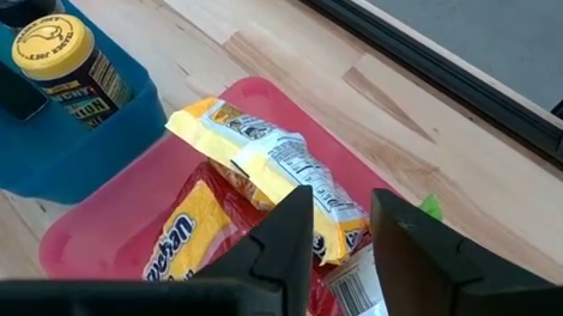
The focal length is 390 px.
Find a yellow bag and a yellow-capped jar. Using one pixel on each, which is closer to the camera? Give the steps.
Yellow bag: pixel (260, 151), depth: about 20.0 cm
Yellow-capped jar: pixel (58, 56), depth: about 24.9 cm
Comparison: 20.0 < 24.9
Closer to the camera: yellow bag
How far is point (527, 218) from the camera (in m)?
0.300
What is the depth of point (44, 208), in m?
0.319
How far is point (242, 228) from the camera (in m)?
0.208
